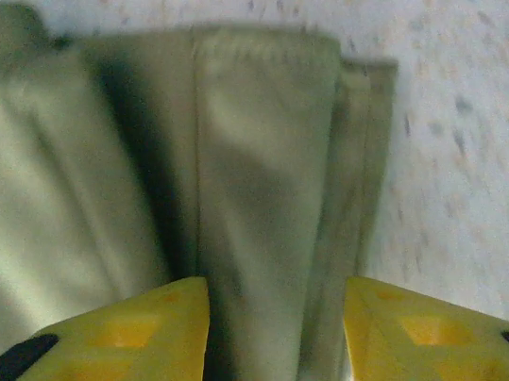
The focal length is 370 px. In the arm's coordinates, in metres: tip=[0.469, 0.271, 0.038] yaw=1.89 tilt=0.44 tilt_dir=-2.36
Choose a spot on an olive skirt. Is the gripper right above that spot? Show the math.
Olive skirt: at (260, 164)
Where the gripper would land: (279, 287)
Gap right in the picture: about -0.005 m
Gap up in the picture: about 0.033 m
Picture right, in the arm's axes = (cos(yaw), sin(yaw)) = (cos(1.89), sin(1.89)) = (-0.314, 0.949)
Picture up, in the arm's axes = (-sin(yaw), cos(yaw)) = (-0.949, -0.314)
Move = gap right * picture right + gap up * picture up = -0.005 * (-0.314, 0.949) + 0.033 * (-0.949, -0.314) = (-0.030, -0.015) m
New position = tip + move = (0.469, 0.271) + (-0.030, -0.015) = (0.439, 0.256) m
Distance to move = sqrt((-0.030)^2 + (-0.015)^2) = 0.034 m
Lined up (within 0.02 m)? 0.034 >= 0.02, so no
